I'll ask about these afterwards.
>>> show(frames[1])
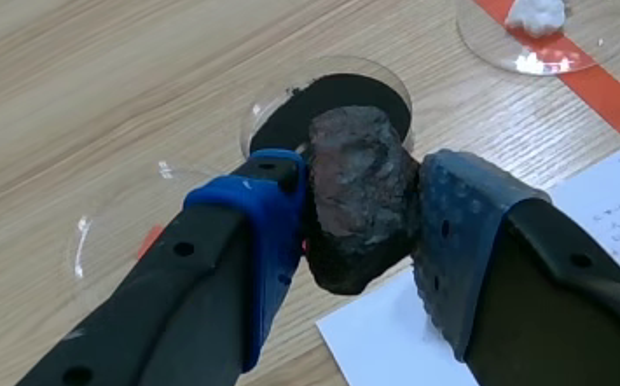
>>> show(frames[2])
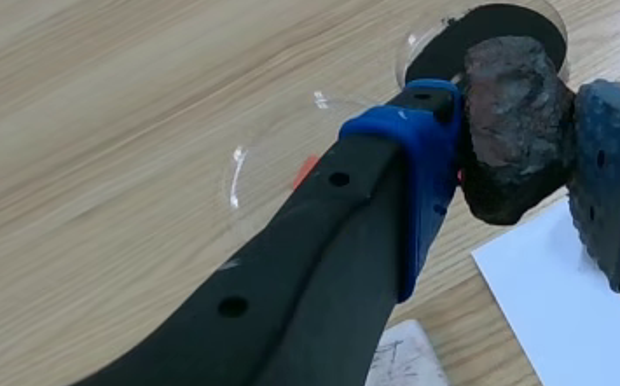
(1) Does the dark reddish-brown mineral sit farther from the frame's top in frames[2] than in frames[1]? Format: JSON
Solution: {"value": "no"}
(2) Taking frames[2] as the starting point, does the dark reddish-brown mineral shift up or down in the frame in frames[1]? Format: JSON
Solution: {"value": "down"}
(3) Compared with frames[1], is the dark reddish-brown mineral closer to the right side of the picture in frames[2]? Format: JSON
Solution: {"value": "yes"}
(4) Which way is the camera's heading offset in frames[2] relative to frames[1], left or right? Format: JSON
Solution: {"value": "left"}
